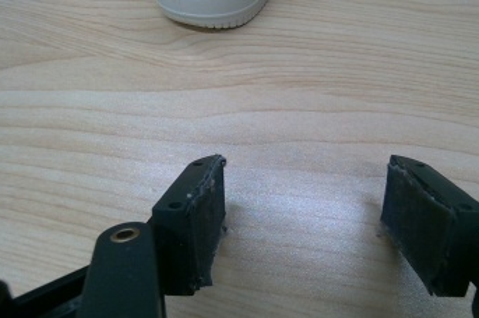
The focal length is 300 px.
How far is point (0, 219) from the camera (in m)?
0.11
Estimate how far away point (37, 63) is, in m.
0.15
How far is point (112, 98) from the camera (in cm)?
13.5
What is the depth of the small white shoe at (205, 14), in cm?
15.2
